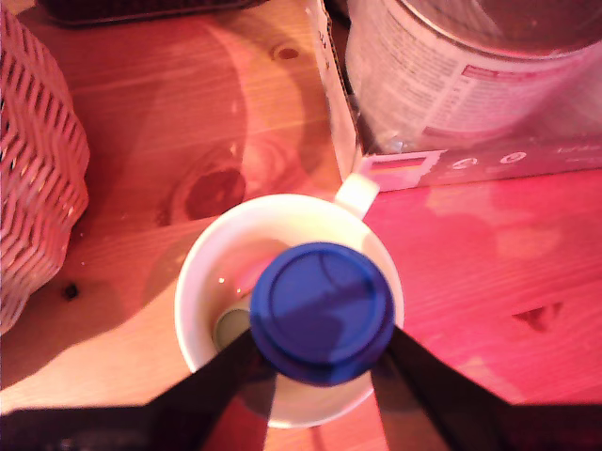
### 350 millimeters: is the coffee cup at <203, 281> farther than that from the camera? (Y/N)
N

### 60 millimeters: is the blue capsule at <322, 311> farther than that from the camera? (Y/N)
Y

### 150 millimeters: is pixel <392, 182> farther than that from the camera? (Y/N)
Y

